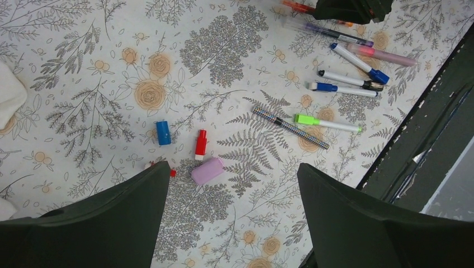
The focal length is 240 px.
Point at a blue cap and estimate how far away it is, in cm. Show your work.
Location: (162, 125)
Opposite edges: (162, 121), (165, 145)
Size in pixels = sqrt((165 - 162)^2 + (145 - 121)^2) = 24 px
Real size ≈ 3.1 cm
Depth = focal length * real size / size in pixels = 240 * 3.1 / 24 = 31.0 cm
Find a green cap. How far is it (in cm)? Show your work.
Location: (303, 119)
Opposite edges: (294, 117), (319, 122)
Size in pixels = sqrt((319 - 294)^2 + (122 - 117)^2) = 25 px
Real size ≈ 3.8 cm
Depth = focal length * real size / size in pixels = 240 * 3.8 / 25 = 36.5 cm
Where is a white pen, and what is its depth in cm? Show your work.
Location: (375, 75)
Opposite edges: (331, 45), (387, 82)
Size in pixels = sqrt((387 - 331)^2 + (82 - 45)^2) = 67 px
Real size ≈ 10.3 cm
Depth = focal length * real size / size in pixels = 240 * 10.3 / 67 = 36.9 cm
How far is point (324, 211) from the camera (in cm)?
10.6
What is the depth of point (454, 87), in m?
0.398
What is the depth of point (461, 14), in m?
0.390
